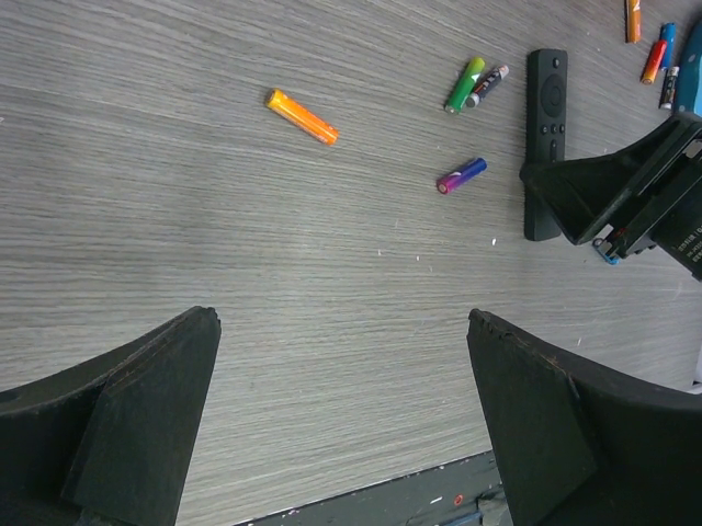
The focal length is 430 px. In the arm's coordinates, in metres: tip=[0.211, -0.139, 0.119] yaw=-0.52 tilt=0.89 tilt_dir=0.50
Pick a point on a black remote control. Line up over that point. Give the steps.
Black remote control: pixel (546, 65)
Spot straight below the gripper: (240, 274)
Offset right in the image ≈ 0.236 m
Offset up in the image ≈ 0.143 m
Image right, in the arm's axes = (cos(yaw), sin(yaw)) = (cos(-0.52), sin(-0.52)) = (0.868, -0.497)
Image up, in the arm's axes = (-sin(yaw), cos(yaw)) = (0.497, 0.868)
Move = offset right × image right + offset up × image up = 0.236 × (0.868, -0.497) + 0.143 × (0.497, 0.868) = (0.276, 0.007) m
New position = tip + move = (0.211, -0.139) + (0.276, 0.007) = (0.487, -0.132) m
Distance to move = √(0.276² + 0.007²) = 0.276 m
Already lined up (within 0.02 m)? 0.276 ≥ 0.02, so no
